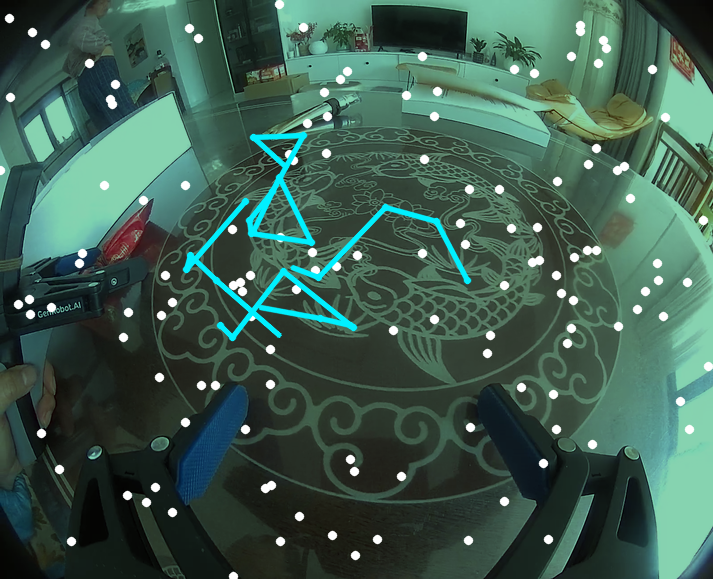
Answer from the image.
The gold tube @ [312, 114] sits 0.283 meters from the camera.
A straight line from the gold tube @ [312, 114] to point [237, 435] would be 0.350 meters long.
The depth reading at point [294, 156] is 0.240 meters.
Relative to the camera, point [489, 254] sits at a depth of 0.158 meters.
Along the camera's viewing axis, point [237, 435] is 0.108 meters out.
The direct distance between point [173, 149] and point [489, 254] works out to 0.419 meters.
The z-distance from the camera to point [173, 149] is 0.278 meters.
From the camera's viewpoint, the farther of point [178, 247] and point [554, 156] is point [554, 156].
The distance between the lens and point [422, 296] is 0.143 meters.
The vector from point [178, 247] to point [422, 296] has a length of 0.186 meters.
